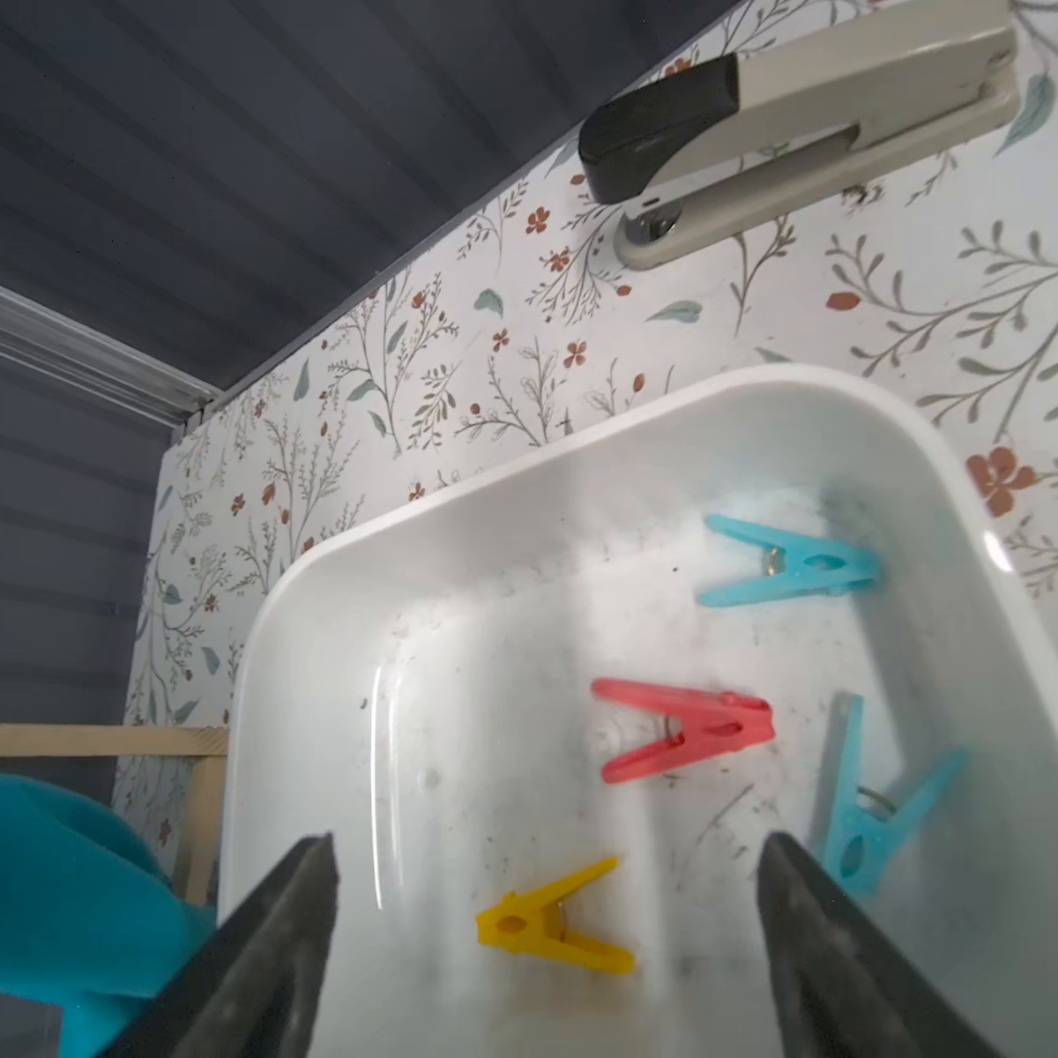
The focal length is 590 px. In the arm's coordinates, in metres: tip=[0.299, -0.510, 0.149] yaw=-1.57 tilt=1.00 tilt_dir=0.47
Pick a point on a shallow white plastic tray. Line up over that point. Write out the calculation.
Shallow white plastic tray: at (609, 430)
Where the gripper would land: (762, 823)
Gap right in the picture ~ -0.012 m
Gap up in the picture ~ 0.104 m
Picture right, in the arm's axes = (cos(yaw), sin(yaw)) = (cos(-1.57), sin(-1.57)) = (0.001, -1.000)
Picture up, in the arm's axes = (-sin(yaw), cos(yaw)) = (1.000, 0.001)
Move = gap right * picture right + gap up * picture up = -0.012 * (0.001, -1.000) + 0.104 * (1.000, 0.001) = (0.104, 0.012) m
Goal = tip + move = (0.299, -0.510) + (0.104, 0.012) = (0.403, -0.498) m
Distance to move = sqrt(0.104**2 + 0.012**2) = 0.105 m
Lined up before moving (within 0.02 m)? 0.105 >= 0.02, so no
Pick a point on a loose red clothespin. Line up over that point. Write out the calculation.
Loose red clothespin: at (689, 730)
Where the gripper would land: (762, 823)
Gap right in the picture ~ -0.019 m
Gap up in the picture ~ 0.026 m
Picture right, in the arm's axes = (cos(yaw), sin(yaw)) = (cos(-1.57), sin(-1.57)) = (0.001, -1.000)
Picture up, in the arm's axes = (-sin(yaw), cos(yaw)) = (1.000, 0.001)
Move = gap right * picture right + gap up * picture up = -0.019 * (0.001, -1.000) + 0.026 * (1.000, 0.001) = (0.026, 0.019) m
Goal = tip + move = (0.299, -0.510) + (0.026, 0.019) = (0.325, -0.491) m
Distance to move = sqrt(0.026**2 + 0.019**2) = 0.032 m
Lined up before moving (within 0.02 m)? 0.032 >= 0.02, so no
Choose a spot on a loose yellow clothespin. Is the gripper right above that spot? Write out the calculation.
Loose yellow clothespin: at (550, 924)
Where the gripper would land: (762, 823)
Gap right in the picture ~ -0.071 m
Gap up in the picture ~ -0.031 m
Picture right, in the arm's axes = (cos(yaw), sin(yaw)) = (cos(-1.57), sin(-1.57)) = (0.001, -1.000)
Picture up, in the arm's axes = (-sin(yaw), cos(yaw)) = (1.000, 0.001)
Move = gap right * picture right + gap up * picture up = -0.071 * (0.001, -1.000) + (-0.031) * (1.000, 0.001) = (-0.031, 0.071) m
Goal = tip + move = (0.299, -0.510) + (-0.031, 0.071) = (0.268, -0.439) m
Distance to move = sqrt((-0.031)**2 + 0.071**2) = 0.077 m
Lined up (within 0.02 m)? 0.077 >= 0.02, so no
